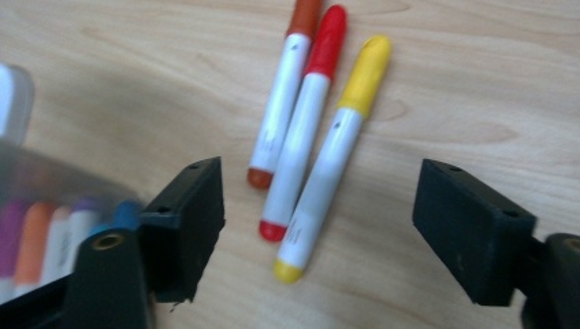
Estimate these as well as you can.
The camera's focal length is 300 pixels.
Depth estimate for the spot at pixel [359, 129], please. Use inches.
6.0in

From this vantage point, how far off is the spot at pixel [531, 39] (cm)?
15.1cm

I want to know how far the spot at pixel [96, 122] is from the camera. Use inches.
8.3in

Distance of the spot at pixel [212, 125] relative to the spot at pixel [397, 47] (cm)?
11.9cm

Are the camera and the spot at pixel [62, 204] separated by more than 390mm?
No

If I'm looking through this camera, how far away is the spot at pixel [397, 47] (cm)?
16.9cm

